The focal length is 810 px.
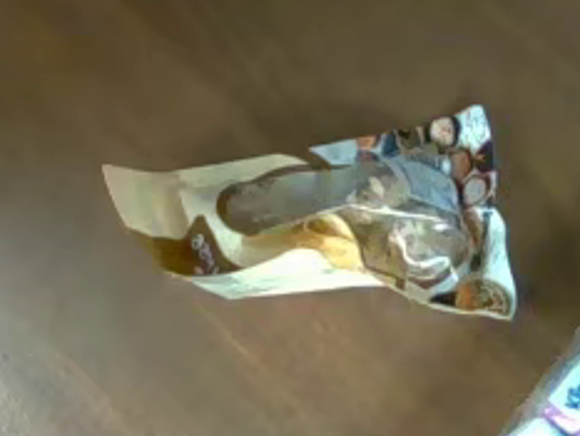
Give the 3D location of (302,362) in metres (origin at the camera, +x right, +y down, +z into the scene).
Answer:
(0.006, 0.079, 0.454)

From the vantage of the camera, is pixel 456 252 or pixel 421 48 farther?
pixel 421 48

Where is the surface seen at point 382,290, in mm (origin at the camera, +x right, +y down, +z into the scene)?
(50, 40, 460)

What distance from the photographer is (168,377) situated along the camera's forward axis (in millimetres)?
454

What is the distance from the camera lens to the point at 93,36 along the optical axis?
1.631 feet

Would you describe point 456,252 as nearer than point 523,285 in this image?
Yes

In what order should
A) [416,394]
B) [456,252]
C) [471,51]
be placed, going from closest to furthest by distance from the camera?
[456,252], [416,394], [471,51]

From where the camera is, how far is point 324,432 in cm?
44.7

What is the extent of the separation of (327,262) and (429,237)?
57mm

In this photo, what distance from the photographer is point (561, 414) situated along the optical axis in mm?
390

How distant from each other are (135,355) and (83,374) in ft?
0.104

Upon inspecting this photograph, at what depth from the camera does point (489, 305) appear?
401 mm

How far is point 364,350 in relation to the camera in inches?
17.88

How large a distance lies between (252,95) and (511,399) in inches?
8.83

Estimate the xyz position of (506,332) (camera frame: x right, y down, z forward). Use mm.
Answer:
(117, 62, 454)

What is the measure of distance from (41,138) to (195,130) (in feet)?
0.313

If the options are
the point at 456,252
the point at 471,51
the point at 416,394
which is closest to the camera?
the point at 456,252

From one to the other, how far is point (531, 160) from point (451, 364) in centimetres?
12.5

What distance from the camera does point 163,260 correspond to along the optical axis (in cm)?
41.3

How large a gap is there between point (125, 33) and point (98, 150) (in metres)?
0.078

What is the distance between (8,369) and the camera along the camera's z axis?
45.7 cm

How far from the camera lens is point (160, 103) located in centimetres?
48.6

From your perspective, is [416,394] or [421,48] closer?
[416,394]
